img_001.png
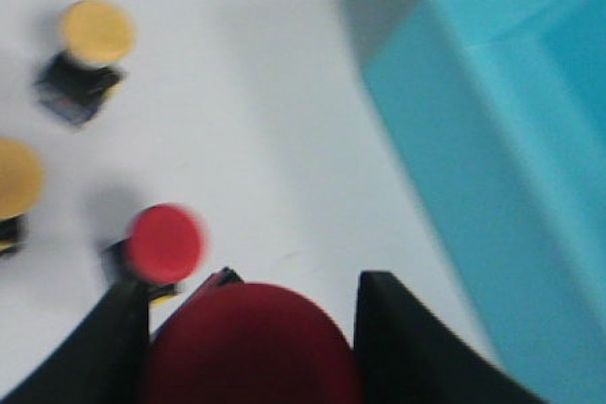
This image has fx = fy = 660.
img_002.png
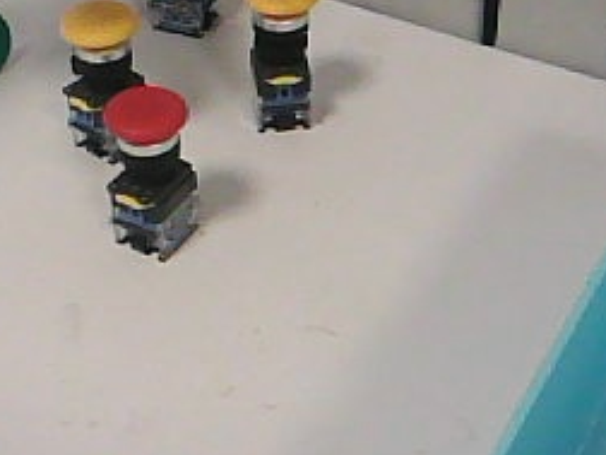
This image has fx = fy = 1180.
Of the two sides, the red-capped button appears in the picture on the left.
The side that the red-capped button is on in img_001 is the left.
